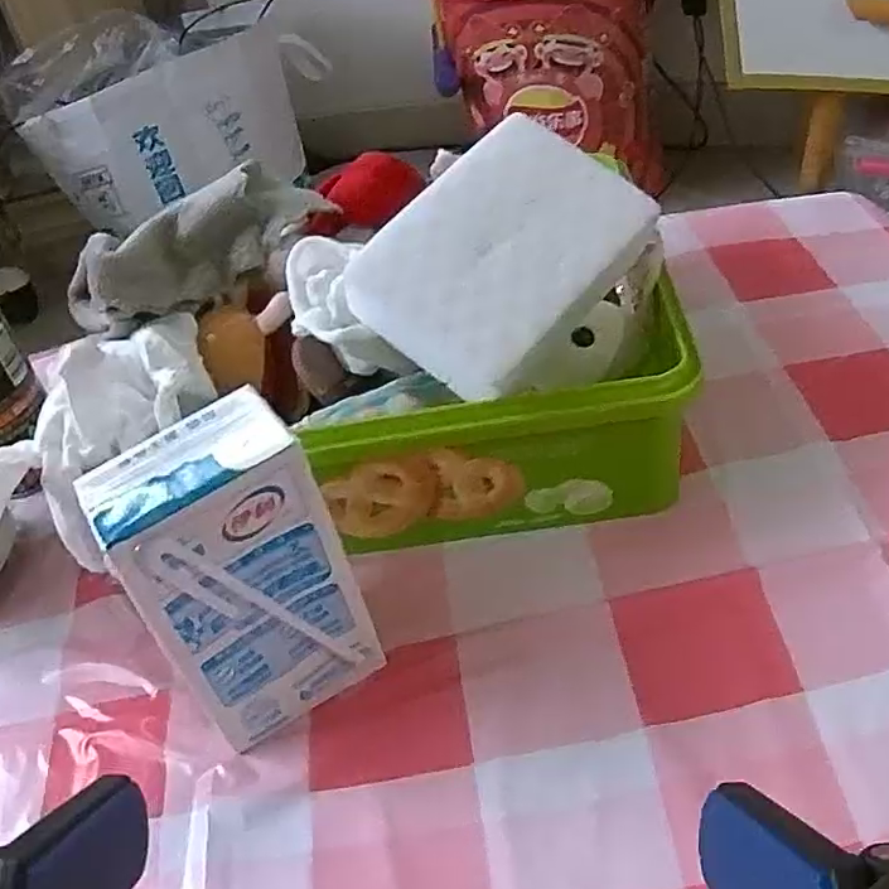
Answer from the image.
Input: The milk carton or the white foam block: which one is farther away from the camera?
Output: The white foam block
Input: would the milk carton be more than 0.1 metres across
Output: No
